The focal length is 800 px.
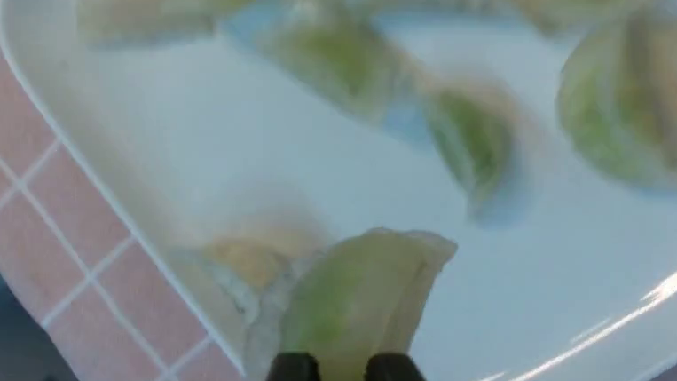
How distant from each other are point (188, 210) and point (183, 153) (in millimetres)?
21

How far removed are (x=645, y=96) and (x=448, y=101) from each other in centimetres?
5.7

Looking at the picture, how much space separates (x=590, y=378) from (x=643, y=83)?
0.090 meters

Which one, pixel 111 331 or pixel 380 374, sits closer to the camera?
pixel 380 374

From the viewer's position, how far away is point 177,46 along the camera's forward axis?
0.279 metres

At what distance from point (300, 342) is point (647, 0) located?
163 millimetres

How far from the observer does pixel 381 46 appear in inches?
10.08

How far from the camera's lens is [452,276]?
0.263m

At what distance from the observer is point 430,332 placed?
0.874 ft

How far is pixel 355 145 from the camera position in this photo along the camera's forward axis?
0.270m

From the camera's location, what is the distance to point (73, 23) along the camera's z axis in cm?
28.7

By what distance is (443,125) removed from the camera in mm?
257

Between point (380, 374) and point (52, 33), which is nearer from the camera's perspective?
point (380, 374)

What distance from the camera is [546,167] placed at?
0.250m

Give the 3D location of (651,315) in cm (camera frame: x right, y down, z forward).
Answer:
(9.3, 3.7, 24.2)

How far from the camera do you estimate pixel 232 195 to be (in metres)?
0.280

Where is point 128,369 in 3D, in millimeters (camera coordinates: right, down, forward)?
(-76, 65, 289)

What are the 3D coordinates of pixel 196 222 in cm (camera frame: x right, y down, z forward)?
(-5.0, 1.1, 27.9)

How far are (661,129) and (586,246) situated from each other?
0.042 m

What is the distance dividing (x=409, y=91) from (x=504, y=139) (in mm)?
34
